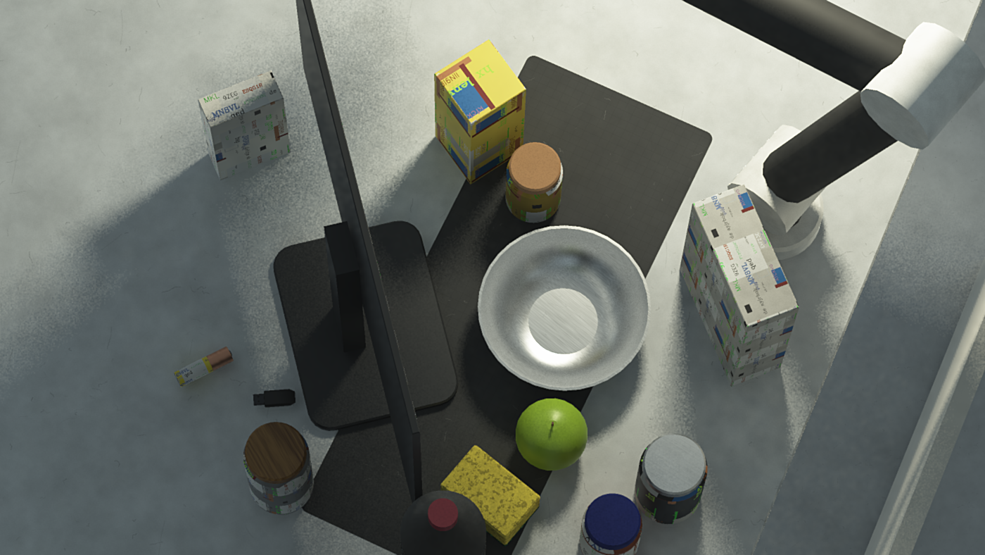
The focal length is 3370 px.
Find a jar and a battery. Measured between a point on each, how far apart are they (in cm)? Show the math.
Jar: at (278, 468), depth ~ 356.1 cm
Battery: at (203, 366), depth ~ 372.1 cm
Difference across the image ~ 13.9 cm
Depth difference = 372.1 - 356.1 = 16.0 cm
Straight-line distance = sqrt(difference across the image**2 + depth difference**2) = sqrt(13.9**2 + 16.0**2) = 21.2 cm
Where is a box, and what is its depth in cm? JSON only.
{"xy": [738, 285], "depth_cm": 354.7}
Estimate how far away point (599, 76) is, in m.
3.85
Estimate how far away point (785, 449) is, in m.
3.72
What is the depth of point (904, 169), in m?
3.82
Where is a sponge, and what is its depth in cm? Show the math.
Position in the image: (493, 494)
Edges: (456, 466), (524, 523)
Size in the image = sqrt((524 - 456)**2 + (523 - 466)**2) = 89 px
True size ~ 9.7 cm
Distance from the camera = focal length * true size / size in the image = 3370 * 9.7 / 89 = 367.3 cm
